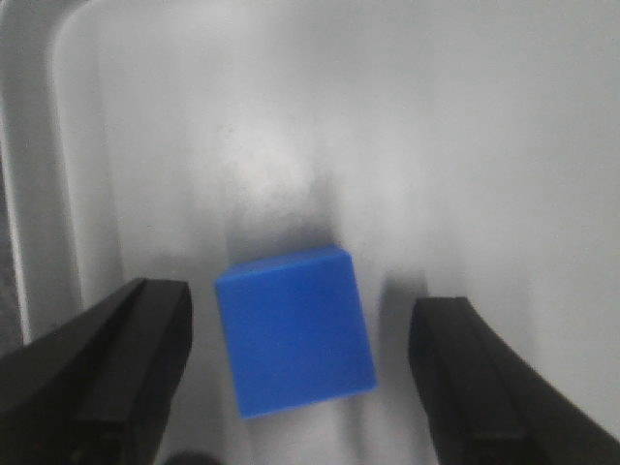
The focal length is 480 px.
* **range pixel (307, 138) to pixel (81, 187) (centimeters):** 7.3
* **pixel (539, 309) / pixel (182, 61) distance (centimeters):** 14.3
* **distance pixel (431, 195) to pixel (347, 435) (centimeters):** 8.4
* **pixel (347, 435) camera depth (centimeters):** 15.9
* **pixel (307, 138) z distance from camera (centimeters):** 15.6
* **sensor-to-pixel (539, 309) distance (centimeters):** 16.4
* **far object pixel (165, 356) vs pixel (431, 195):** pixel (431, 195)
